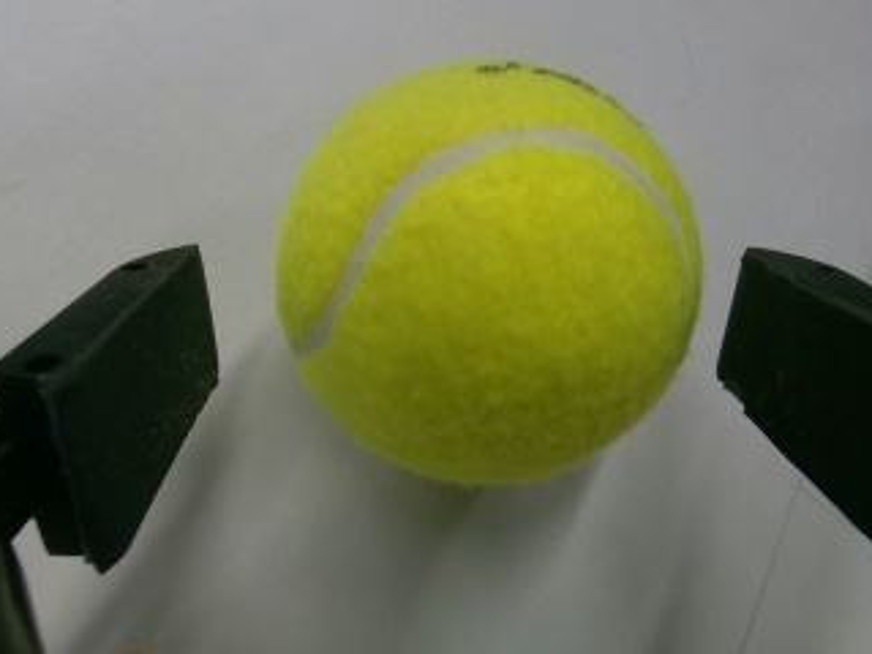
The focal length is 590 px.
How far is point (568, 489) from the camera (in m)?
0.121
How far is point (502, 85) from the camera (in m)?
0.075
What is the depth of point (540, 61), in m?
0.171
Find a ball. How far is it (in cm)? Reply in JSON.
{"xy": [486, 273], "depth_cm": 6.7}
